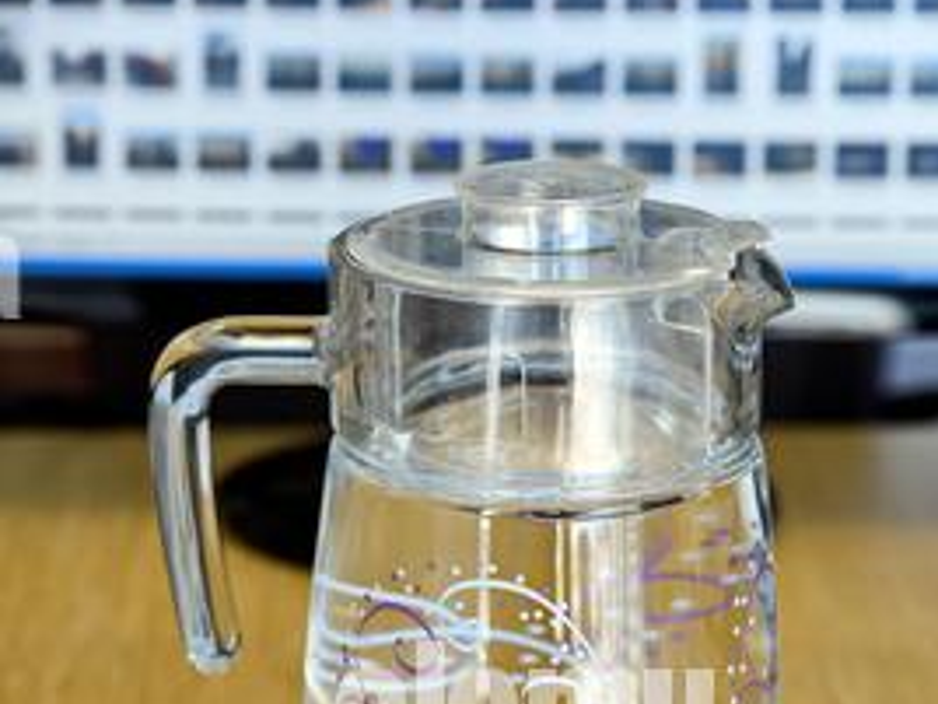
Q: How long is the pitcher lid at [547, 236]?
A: 10.9 cm
